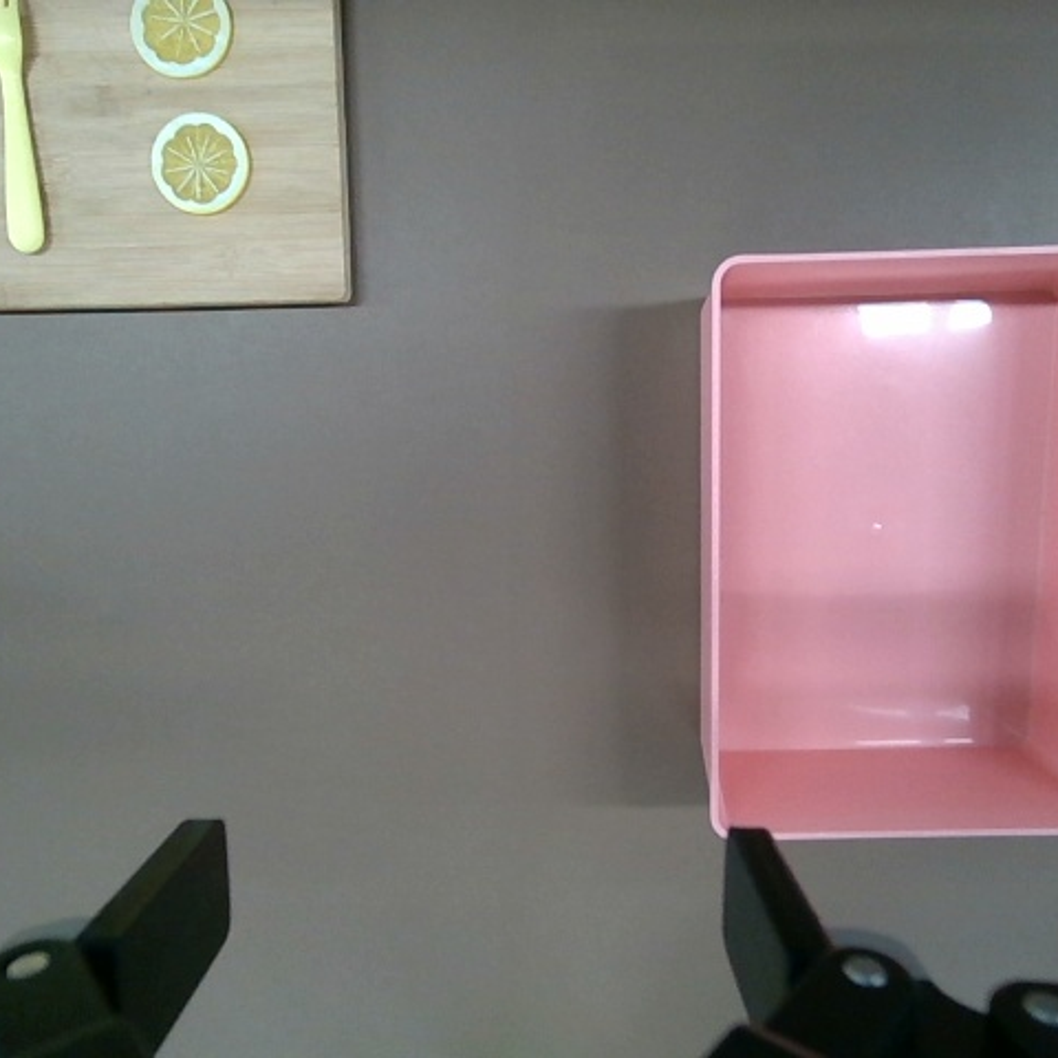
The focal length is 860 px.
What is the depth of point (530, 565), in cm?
55.9
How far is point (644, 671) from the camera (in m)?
0.568
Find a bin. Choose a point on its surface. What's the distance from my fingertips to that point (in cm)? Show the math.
Where the fingertips would meet: at (484, 843), depth ≈ 16.4 cm
Bin: at (713, 554), depth ≈ 45.7 cm
Ahead = object depth - fingertip depth = 45.7 - 16.4 = 29.3 cm
Right of the fingertips ≈ 10.3 cm
Down from the fingertips ≈ -4.8 cm
Straight-line distance = √(ahead² + right² + down²) = √(29.3² + 10.3² + (-4.8)²) = 31.4 cm
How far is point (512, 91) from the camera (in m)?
0.512
